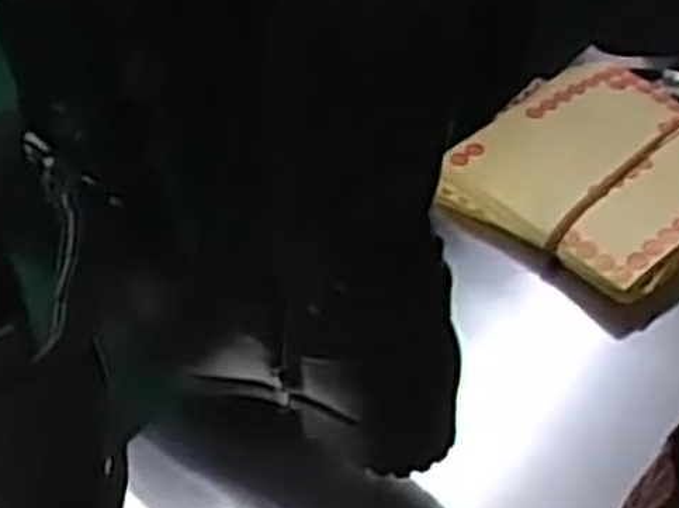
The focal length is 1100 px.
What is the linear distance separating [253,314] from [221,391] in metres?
0.072

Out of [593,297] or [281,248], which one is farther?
[593,297]

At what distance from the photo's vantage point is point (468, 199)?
0.719 m

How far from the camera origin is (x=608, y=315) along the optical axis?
0.657 meters

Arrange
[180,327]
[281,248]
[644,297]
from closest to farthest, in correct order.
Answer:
1. [281,248]
2. [180,327]
3. [644,297]

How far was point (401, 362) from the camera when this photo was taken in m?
0.496

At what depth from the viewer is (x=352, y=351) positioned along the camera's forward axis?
1.620 feet

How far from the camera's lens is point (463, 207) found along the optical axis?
28.65 inches

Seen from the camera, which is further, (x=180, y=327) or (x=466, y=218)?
(x=466, y=218)

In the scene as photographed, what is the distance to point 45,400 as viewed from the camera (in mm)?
245

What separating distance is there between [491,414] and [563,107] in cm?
74.2

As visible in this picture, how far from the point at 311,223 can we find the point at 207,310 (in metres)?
0.097

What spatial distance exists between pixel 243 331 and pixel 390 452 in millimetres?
91

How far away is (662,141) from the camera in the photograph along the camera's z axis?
0.740 m

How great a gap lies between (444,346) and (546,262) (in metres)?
0.218

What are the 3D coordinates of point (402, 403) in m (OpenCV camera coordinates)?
(0.029, 0.069, 0.505)

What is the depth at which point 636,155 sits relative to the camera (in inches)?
28.67

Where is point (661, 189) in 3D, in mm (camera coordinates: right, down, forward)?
(210, -42, 706)

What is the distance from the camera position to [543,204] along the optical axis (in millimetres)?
706

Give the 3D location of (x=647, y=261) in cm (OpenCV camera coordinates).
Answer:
(18.4, 0.4, 64.8)

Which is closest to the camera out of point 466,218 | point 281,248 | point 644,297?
point 281,248

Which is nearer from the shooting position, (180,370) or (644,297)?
(180,370)
